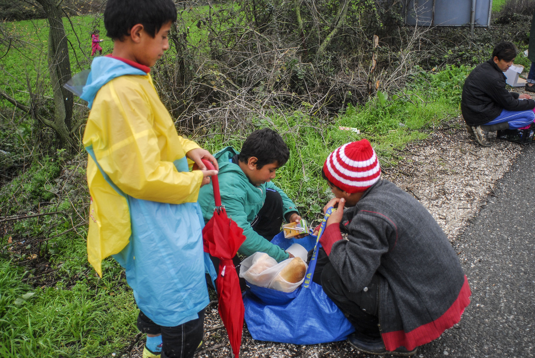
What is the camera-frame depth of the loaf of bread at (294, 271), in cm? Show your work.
Edge pixels: (284, 279), (303, 260)
Real size across the line of sight ≈ 16.3 cm
Size in the image = √((303 - 284)² + (279 - 260)²) = 27 px
Focal length ≈ 350 px
Distance from the camera = focal length · real size / size in the image = 350 · 16.3 / 27 = 211.3 cm
